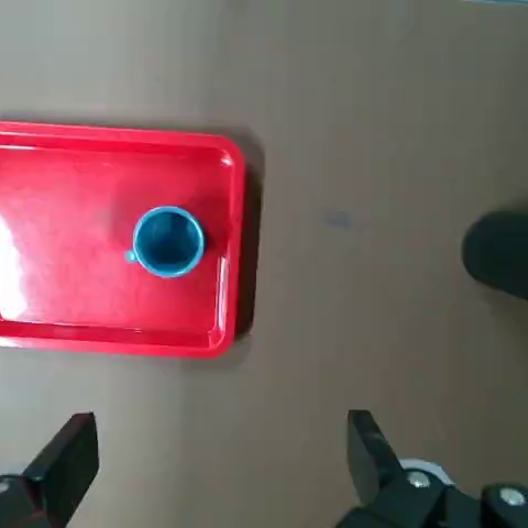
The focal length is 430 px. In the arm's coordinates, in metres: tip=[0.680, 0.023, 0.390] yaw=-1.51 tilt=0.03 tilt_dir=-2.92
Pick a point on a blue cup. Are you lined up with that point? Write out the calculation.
Blue cup: at (167, 237)
Spot straight below the gripper: (241, 265)
Offset right in the picture ≈ -0.089 m
Offset up in the picture ≈ 0.037 m
Picture right, in the arm's axes = (cos(yaw), sin(yaw)) = (cos(-1.51), sin(-1.51)) = (0.061, -0.998)
Picture up, in the arm's axes = (-sin(yaw), cos(yaw)) = (0.998, 0.061)
Move = offset right × picture right + offset up × picture up = -0.089 × (0.061, -0.998) + 0.037 × (0.998, 0.061) = (0.031, 0.091) m
Goal = tip + move = (0.680, 0.023) + (0.031, 0.091) = (0.711, 0.114) m
Length of the move = √(0.031² + 0.091²) = 0.096 m
Lined up (within 0.02 m)? 0.096 ≥ 0.02, so no
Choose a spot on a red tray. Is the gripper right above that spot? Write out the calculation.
Red tray: at (51, 198)
Spot straight below the gripper: (241, 265)
Offset right in the picture ≈ -0.229 m
Offset up in the picture ≈ 0.085 m
Picture right, in the arm's axes = (cos(yaw), sin(yaw)) = (cos(-1.51), sin(-1.51)) = (0.061, -0.998)
Picture up, in the arm's axes = (-sin(yaw), cos(yaw)) = (0.998, 0.061)
Move = offset right × picture right + offset up × picture up = -0.229 × (0.061, -0.998) + 0.085 × (0.998, 0.061) = (0.071, 0.234) m
Goal = tip + move = (0.680, 0.023) + (0.071, 0.234) = (0.751, 0.257) m
Length of the move = √(0.071² + 0.234²) = 0.245 m
Lined up (within 0.02 m)? 0.245 ≥ 0.02, so no
